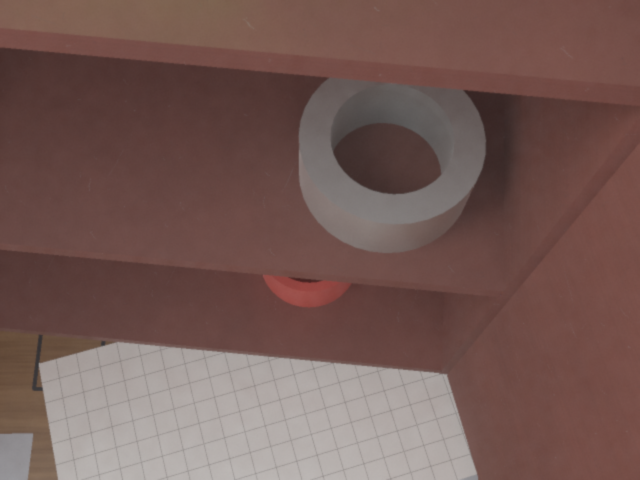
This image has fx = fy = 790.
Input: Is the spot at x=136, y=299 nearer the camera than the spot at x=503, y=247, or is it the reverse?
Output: the spot at x=503, y=247
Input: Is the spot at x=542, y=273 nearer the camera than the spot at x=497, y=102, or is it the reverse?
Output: the spot at x=542, y=273
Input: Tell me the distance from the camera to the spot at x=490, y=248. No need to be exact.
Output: about 510 mm
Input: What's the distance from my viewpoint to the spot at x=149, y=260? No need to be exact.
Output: about 508 mm
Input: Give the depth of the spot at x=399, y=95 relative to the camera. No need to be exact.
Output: about 508 mm
